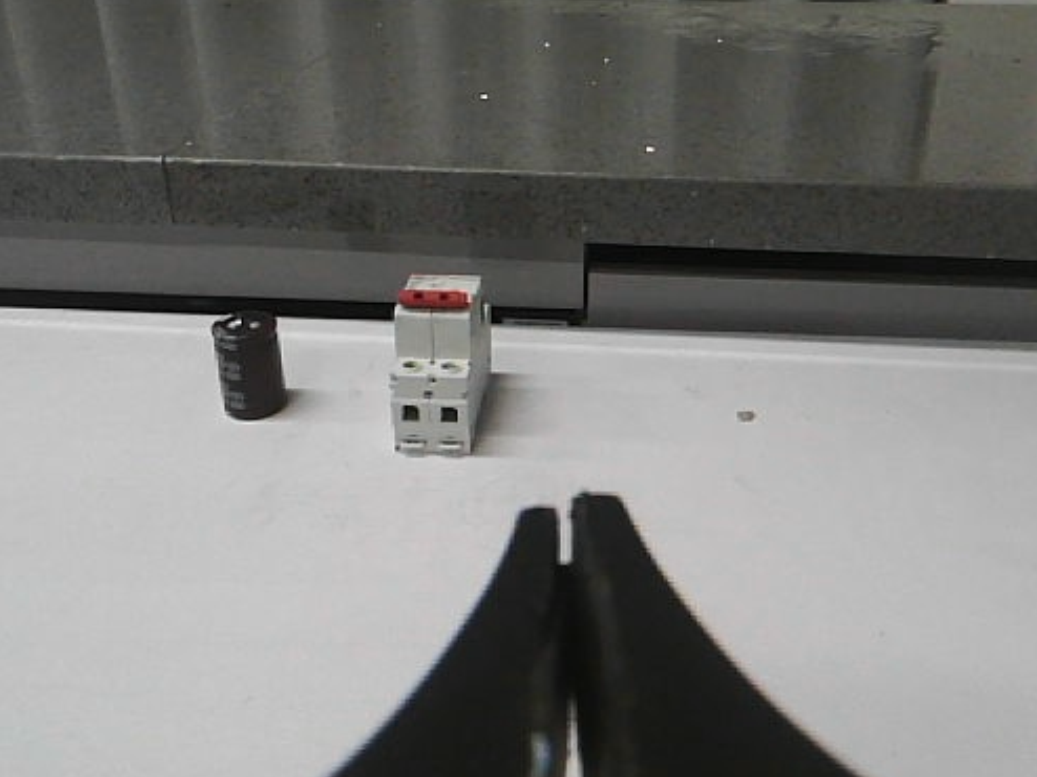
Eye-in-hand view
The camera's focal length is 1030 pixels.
Hey, how wide's the cylinder at pixel x=242, y=334? -> 2.8 centimetres.
How long is the cylinder at pixel x=242, y=334 at its longest point? -> 5.3 centimetres.
How far away from the viewer does the breaker at pixel x=443, y=318 sit? -> 46.4 centimetres.
